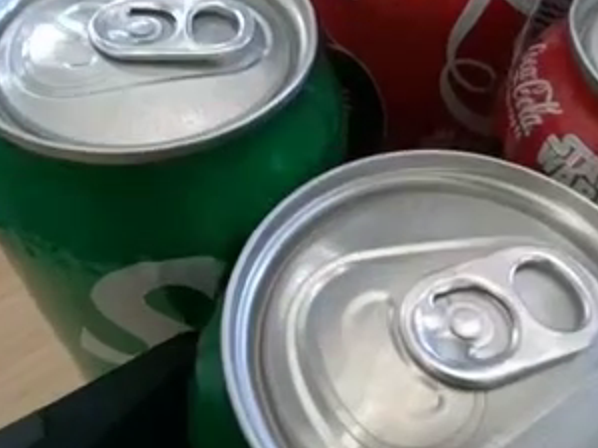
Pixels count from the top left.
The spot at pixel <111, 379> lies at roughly 8.6 cm from the camera.
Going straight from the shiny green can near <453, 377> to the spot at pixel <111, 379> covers 4.5 cm.
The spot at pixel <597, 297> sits 7.6 cm from the camera.
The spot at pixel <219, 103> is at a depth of 9.4 cm.
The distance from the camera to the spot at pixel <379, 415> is 6.8 cm.
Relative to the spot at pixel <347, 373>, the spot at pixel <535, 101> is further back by 3.8 cm.
